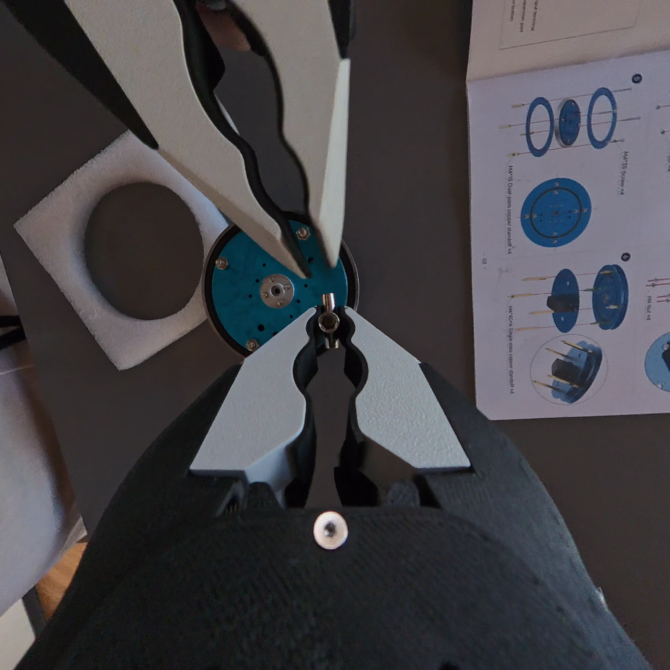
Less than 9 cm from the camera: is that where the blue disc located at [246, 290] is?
No
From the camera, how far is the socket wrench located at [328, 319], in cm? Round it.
Around 13 cm
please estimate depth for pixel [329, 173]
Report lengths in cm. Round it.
Around 9 cm
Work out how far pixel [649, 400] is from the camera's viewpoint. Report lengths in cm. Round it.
Around 18 cm
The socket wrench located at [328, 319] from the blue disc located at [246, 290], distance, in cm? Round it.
Around 7 cm
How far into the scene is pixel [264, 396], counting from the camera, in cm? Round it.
Around 8 cm
